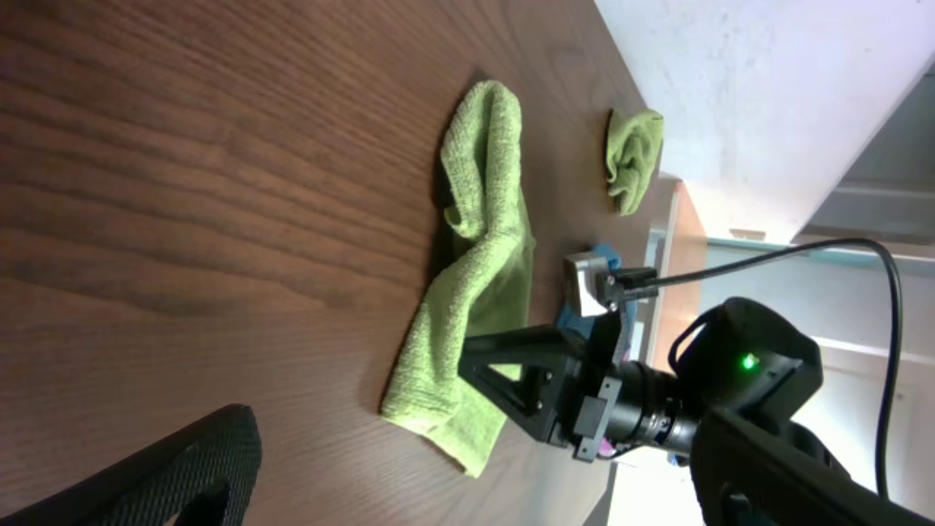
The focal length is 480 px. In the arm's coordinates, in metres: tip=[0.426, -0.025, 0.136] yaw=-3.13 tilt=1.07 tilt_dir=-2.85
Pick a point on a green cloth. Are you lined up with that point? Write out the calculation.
Green cloth: pixel (478, 143)
Going straight down, the gripper lands at: (105, 311)
Gap right in the picture ≈ 0.231 m
Gap up in the picture ≈ 0.065 m
Picture right, in the arm's axes = (cos(yaw), sin(yaw)) = (cos(-3.13), sin(-3.13)) = (-1.000, -0.012)
Picture up, in the arm's axes = (-sin(yaw), cos(yaw)) = (0.012, -1.000)
Move = gap right × picture right + gap up × picture up = 0.231 × (-1.000, -0.012) + 0.065 × (0.012, -1.000) = (-0.230, -0.068) m
New position = tip + move = (0.426, -0.025) + (-0.230, -0.068) = (0.196, -0.093) m
Distance to move = √((-0.230)² + (-0.068)²) = 0.240 m
Lined up (within 0.02 m)? 0.240 ≥ 0.02, so no
